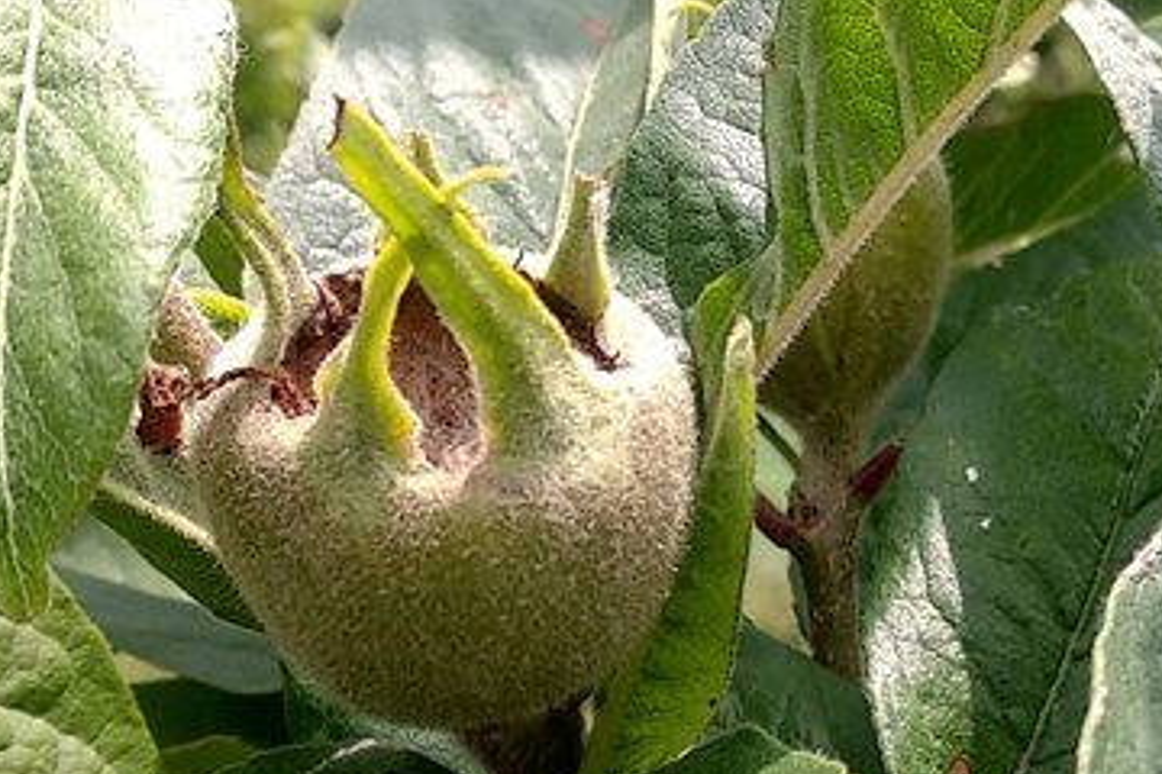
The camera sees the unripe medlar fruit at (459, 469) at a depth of 19.9 centimeters.
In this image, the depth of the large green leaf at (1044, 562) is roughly 24.3 centimeters.
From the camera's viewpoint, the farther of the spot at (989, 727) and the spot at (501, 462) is the spot at (989, 727).
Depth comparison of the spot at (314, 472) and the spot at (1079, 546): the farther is the spot at (1079, 546).
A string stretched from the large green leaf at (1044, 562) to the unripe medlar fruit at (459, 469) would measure 5.8 centimeters.
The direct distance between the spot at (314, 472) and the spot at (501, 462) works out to 1.2 centimeters.
